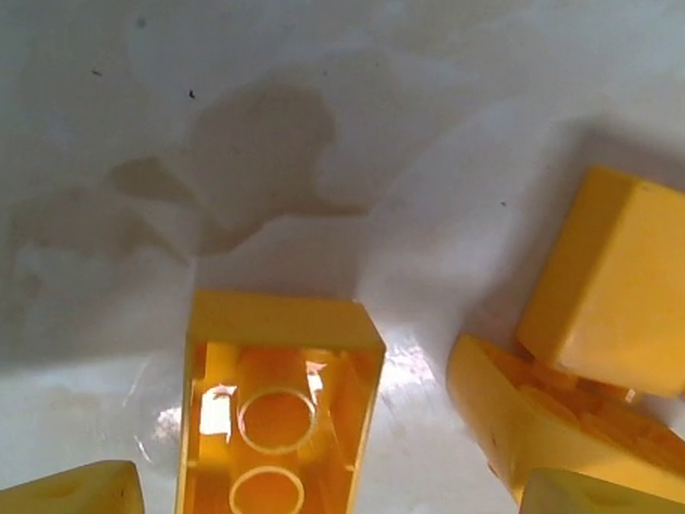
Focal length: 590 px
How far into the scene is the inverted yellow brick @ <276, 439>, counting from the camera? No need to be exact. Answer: About 10cm from the camera.
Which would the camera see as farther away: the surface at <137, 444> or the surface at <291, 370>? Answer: The surface at <137, 444>, it's more distant.
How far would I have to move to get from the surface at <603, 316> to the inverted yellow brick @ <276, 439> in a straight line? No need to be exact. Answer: 6cm
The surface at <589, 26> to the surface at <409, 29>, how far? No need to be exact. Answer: approx 3cm
